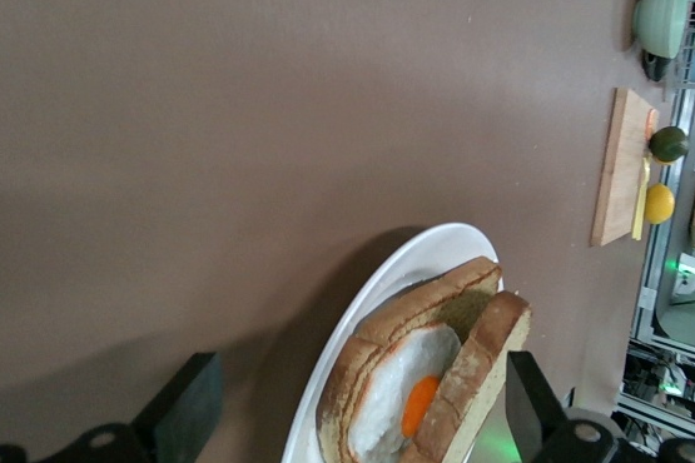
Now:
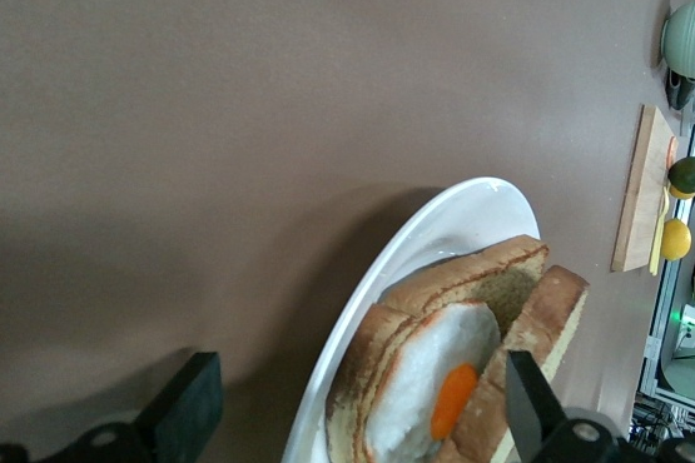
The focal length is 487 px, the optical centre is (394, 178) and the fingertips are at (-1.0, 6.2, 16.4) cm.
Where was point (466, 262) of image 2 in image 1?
[428, 290]
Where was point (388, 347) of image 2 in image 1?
[361, 373]
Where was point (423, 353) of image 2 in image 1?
[391, 374]
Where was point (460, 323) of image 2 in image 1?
[422, 344]
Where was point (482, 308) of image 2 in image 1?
[442, 328]
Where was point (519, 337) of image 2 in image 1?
[464, 360]
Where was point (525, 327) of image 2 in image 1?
[469, 351]
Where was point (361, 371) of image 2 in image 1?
[340, 394]
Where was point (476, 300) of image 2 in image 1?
[436, 322]
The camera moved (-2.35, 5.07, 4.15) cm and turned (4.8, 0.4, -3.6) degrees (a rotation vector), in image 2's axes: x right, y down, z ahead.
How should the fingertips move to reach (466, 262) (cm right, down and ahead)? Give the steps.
Same point in image 1: (428, 290)
Lens distortion: small
Without the rotation = (428, 290) rotated by (-4.8, -0.4, 3.6) degrees = (417, 336)
Parallax in y = 336 - 262 = 74 px
Pixels from centre = 336 - 178 = 158 px
Depth = (focal length * move down - pixels from centre * move ahead) / parallax = (487 * 5.07 - 158 * 4.15) / 74 = (2469.09 - 655.7) / 74 = 1813.39 / 74 = 24.5 cm
Right of the camera = (x - centre x) * depth / focal length = (466 - 394) * 24.5 / 487 = 3.6 cm
Down from the camera = (y - centre y) * depth / focal length = (262 - 178) * 24.5 / 487 = 4.2 cm
From the fingertips = (right, down, depth) - fingertips = (3.6, 4.2, 24.5) - (-1.0, 6.2, 16.4) = (4.6, -2.0, 8.1) cm
Between the fingers? no
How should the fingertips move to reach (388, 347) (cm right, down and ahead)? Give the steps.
Same point in image 1: (361, 373)
Lens distortion: small
Without the rotation = (361, 373) rotated by (-4.8, -0.4, 3.6) degrees = (342, 420)
Parallax in y = 420 - 347 = 73 px
Pixels from centre = 420 - 178 = 242 px
Depth = (focal length * move down - pixels from centre * move ahead) / parallax = (487 * 5.07 - 242 * 4.15) / 73 = (2469.09 - 1004.3) / 73 = 1464.79 / 73 = 20.1 cm
Right of the camera = (x - centre x) * depth / focal length = (388 - 394) * 20.1 / 487 = -0.2 cm
Down from the camera = (y - centre y) * depth / focal length = (347 - 178) * 20.1 / 487 = 7.0 cm
From the fingertips = (right, down, depth) - fingertips = (-0.2, 7.0, 20.1) - (-1.0, 6.2, 16.4) = (0.8, 0.8, 3.7) cm
Between the fingers? no
